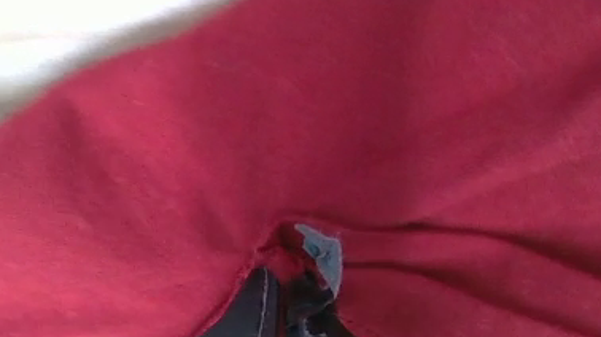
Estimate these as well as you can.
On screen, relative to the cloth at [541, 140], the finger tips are lower.
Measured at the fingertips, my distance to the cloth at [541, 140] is 2.6 inches.
